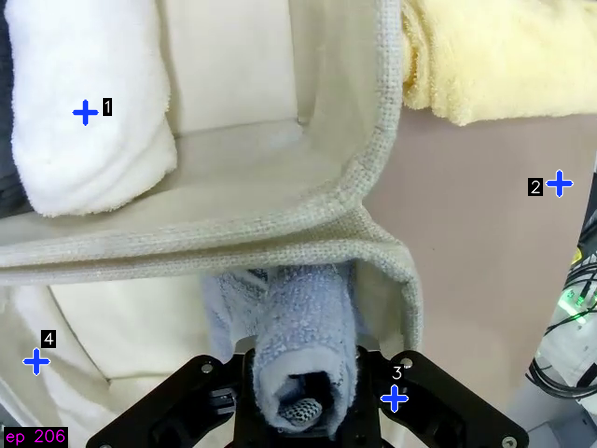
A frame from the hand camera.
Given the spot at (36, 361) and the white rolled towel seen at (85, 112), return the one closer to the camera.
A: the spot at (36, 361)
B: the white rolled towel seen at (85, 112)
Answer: B
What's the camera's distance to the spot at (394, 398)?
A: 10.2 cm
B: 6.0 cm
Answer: A
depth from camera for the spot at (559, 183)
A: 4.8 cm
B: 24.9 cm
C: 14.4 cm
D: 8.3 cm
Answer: B
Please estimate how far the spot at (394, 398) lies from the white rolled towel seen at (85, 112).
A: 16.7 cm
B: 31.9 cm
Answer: A
